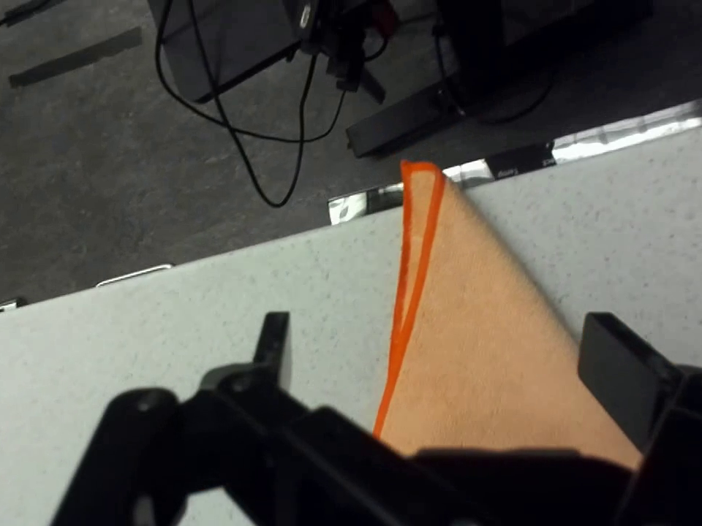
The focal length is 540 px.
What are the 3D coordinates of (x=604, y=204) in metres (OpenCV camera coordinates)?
(0.137, -0.032, 0.296)

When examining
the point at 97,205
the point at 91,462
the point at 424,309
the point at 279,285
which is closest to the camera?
the point at 91,462

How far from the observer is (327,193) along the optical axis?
1298 mm

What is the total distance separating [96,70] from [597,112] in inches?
51.66

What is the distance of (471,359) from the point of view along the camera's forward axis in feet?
1.055

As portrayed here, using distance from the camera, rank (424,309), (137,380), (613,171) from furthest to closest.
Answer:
1. (137,380)
2. (424,309)
3. (613,171)

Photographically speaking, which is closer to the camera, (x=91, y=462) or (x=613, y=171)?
(x=91, y=462)

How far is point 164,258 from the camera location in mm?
1463

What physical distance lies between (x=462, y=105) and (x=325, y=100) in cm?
32.5

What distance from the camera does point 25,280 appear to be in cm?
160.6

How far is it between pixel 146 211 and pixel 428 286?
1.308 m

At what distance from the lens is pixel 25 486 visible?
1.436ft

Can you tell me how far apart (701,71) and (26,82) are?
1732 mm

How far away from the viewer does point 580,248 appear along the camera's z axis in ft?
0.988

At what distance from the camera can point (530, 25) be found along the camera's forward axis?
108.7 centimetres

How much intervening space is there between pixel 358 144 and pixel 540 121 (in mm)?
383

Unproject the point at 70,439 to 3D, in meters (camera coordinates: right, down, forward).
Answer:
(-0.225, 0.141, 0.420)

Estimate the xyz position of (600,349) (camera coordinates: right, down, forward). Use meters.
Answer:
(0.068, 0.024, 0.150)

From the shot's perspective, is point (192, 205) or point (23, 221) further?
point (23, 221)

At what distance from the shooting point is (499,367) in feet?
1.039

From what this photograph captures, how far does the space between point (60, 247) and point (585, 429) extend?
1.613 m

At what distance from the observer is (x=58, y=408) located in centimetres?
42.2

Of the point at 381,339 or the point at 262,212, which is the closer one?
the point at 381,339
